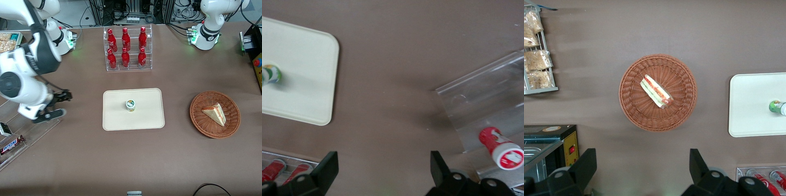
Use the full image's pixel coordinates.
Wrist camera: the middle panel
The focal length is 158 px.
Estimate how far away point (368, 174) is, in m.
0.553
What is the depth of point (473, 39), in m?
0.392
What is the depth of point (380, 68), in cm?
42.3
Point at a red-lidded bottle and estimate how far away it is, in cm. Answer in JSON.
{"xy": [501, 148], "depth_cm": 30.4}
